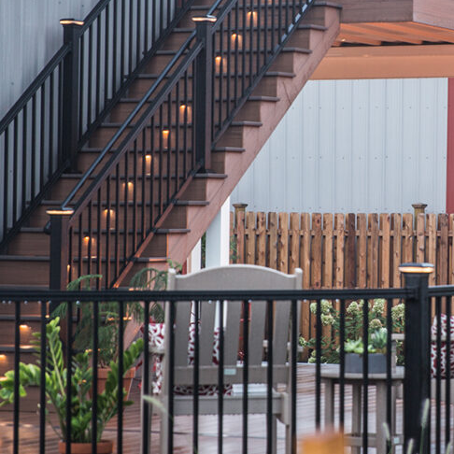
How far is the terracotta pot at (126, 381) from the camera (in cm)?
1508.6
